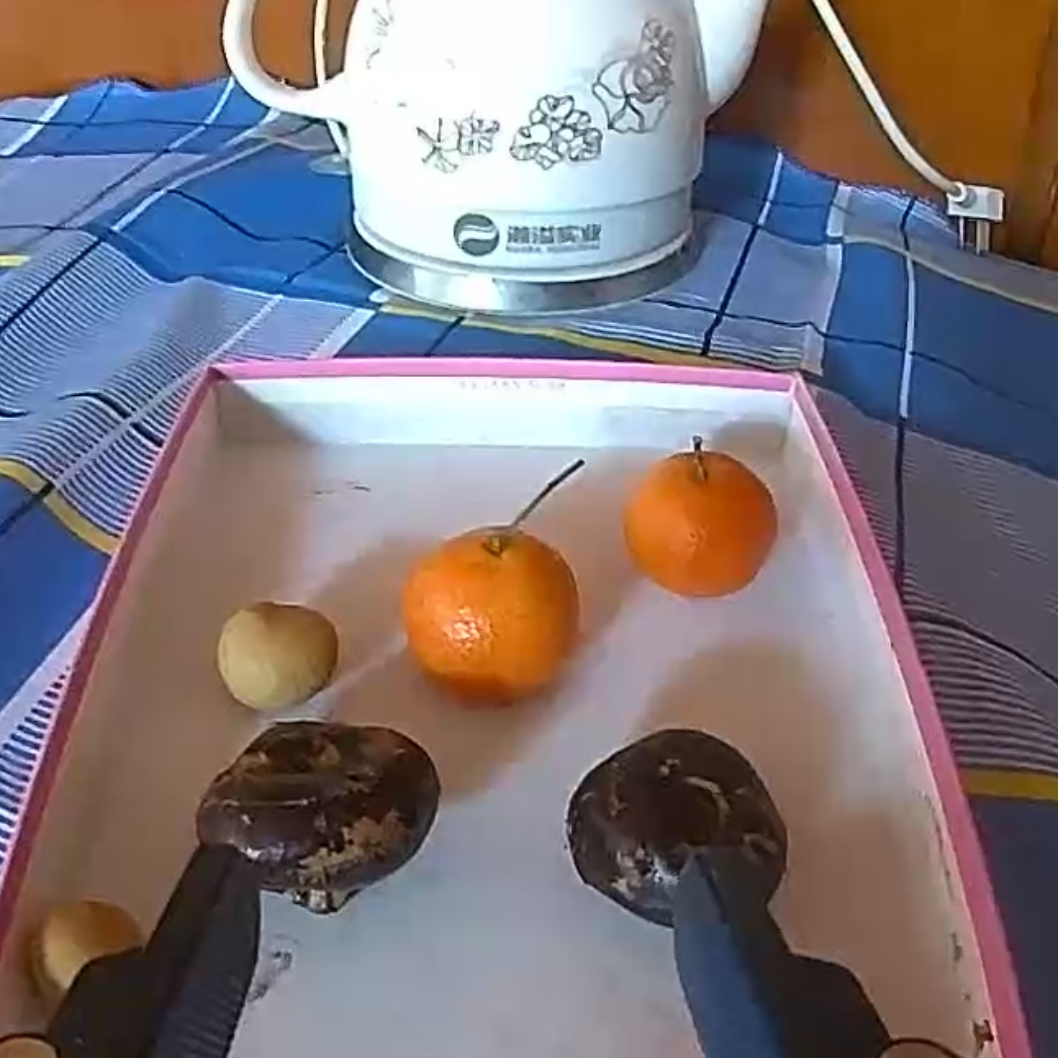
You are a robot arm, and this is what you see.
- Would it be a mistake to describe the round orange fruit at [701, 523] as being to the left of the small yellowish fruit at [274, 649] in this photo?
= yes
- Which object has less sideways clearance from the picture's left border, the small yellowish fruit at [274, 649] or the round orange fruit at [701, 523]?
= the small yellowish fruit
